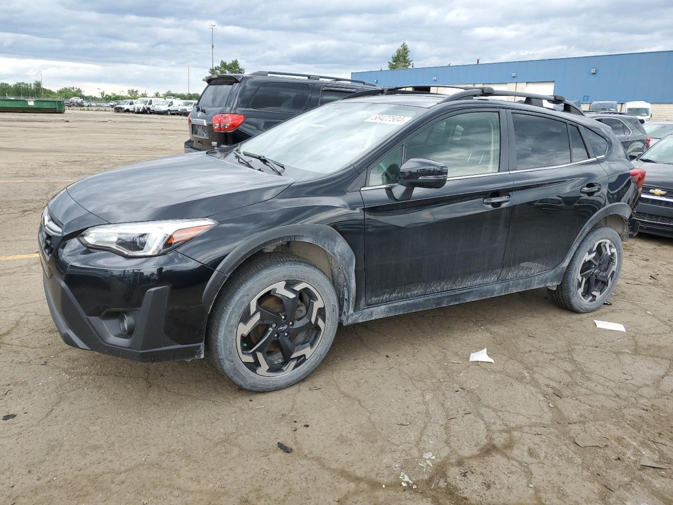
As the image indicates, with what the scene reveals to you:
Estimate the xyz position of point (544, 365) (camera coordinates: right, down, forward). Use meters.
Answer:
(1.41, 0.76, 3.64)

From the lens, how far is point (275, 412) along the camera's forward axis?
9.55ft

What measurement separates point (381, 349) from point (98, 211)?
2008mm

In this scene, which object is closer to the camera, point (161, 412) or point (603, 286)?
point (161, 412)

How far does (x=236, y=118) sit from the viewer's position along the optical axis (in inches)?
333

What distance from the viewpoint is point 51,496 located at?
2.23m

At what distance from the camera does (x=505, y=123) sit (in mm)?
3906

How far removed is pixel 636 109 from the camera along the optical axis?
3102cm

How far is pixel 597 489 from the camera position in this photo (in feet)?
8.04

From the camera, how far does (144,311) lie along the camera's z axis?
8.54ft

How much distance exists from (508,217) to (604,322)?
149cm

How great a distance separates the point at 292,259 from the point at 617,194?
2.99m

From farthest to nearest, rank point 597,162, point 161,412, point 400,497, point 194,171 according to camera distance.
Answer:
point 597,162 → point 194,171 → point 161,412 → point 400,497

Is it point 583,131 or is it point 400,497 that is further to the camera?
point 583,131

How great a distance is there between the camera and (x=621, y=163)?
15.0ft

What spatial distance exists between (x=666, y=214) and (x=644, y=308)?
319 cm

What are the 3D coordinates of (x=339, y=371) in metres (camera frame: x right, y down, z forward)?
(0.02, 0.75, 3.41)

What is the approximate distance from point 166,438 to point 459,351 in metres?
2.05

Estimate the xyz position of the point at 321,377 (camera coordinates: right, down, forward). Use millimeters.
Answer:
(-92, 770, 3311)

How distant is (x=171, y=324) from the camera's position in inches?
105

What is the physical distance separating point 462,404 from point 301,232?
4.43 ft

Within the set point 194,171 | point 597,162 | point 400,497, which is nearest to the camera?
point 400,497
